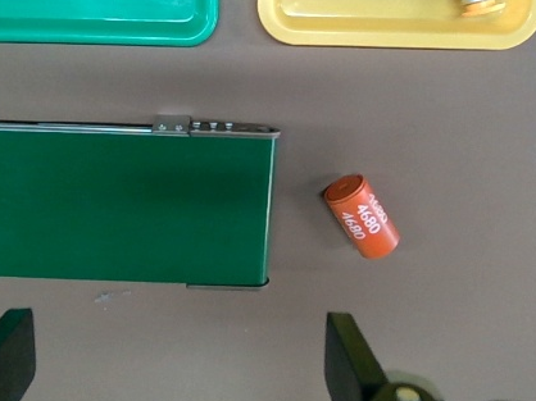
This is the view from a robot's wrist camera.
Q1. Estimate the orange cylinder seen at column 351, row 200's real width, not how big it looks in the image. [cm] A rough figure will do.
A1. about 5 centimetres

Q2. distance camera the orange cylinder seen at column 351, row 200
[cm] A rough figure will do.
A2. about 49 centimetres

